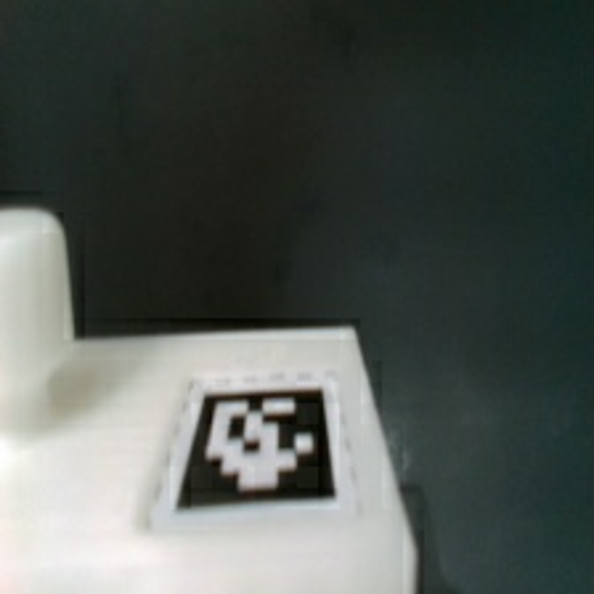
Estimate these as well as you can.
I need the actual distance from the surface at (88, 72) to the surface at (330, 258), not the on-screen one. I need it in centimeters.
7.9 cm

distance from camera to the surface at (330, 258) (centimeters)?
13.8 cm

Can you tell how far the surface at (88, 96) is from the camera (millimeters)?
125 mm

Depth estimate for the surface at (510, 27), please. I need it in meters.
0.130 m

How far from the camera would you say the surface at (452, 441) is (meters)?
0.151 m

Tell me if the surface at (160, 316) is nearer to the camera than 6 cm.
Nope

